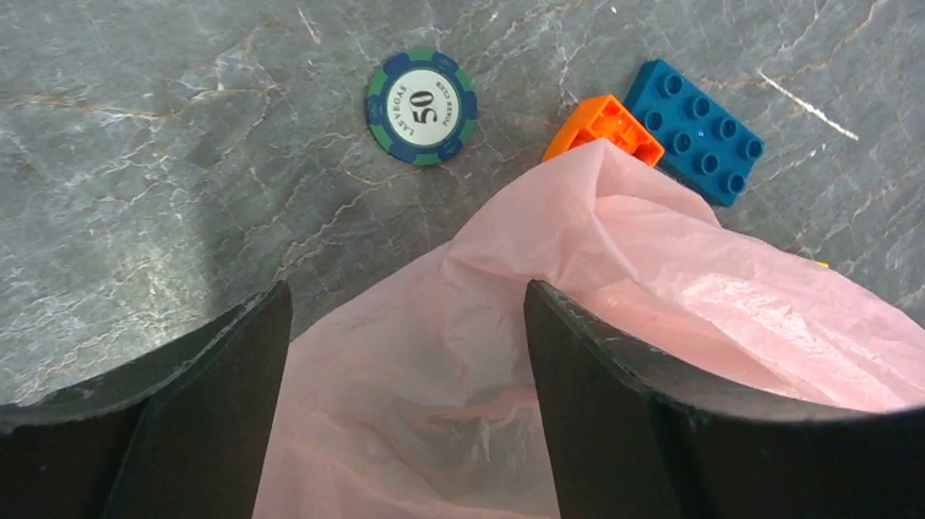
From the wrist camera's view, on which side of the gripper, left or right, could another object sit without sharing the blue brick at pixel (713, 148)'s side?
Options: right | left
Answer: left
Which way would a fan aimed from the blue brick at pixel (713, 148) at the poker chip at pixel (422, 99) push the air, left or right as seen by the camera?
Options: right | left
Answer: left
